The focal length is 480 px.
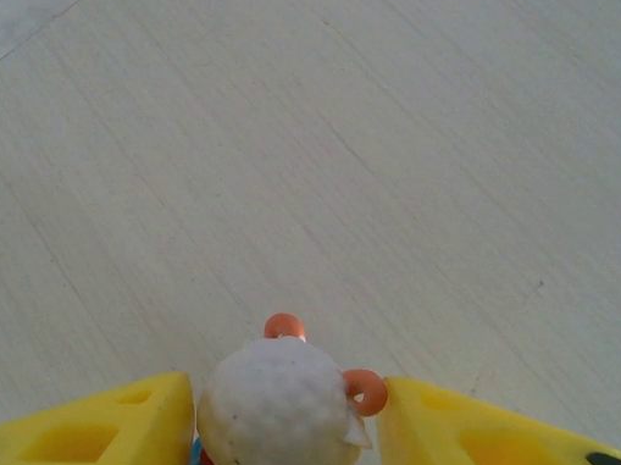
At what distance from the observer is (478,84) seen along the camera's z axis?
0.12 m

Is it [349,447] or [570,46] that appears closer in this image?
[349,447]

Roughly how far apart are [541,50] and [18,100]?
0.469ft

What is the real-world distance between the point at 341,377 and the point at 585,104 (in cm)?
9.1

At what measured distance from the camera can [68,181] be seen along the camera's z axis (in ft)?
0.41

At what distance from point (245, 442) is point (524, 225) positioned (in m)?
0.08

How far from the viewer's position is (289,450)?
7.4 cm

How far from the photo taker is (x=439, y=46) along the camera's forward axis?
0.13 m

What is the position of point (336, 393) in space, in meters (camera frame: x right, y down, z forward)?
(0.004, 0.027, 0.080)

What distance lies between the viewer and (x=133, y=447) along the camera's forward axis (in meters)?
0.06

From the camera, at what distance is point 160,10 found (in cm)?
13.8

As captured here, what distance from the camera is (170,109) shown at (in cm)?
12.9

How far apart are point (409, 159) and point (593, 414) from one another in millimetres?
68

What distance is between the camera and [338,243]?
0.12 metres

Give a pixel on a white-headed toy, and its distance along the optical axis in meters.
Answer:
(282, 419), 0.075 meters

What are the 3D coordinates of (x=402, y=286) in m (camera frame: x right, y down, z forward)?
(0.021, 0.012, 0.111)

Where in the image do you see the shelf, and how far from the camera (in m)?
[382,144], 0.121 m

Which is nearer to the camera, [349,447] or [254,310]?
[349,447]
